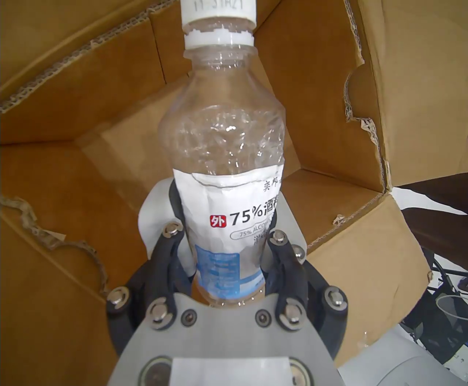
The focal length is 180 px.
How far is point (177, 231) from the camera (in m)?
0.092
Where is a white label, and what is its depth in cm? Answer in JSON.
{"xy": [228, 212], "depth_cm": 8.6}
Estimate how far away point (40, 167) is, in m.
0.141
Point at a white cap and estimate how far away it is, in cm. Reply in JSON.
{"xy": [194, 10], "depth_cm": 6.1}
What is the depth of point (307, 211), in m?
0.223
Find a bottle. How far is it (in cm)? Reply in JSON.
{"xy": [221, 133], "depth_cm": 7.1}
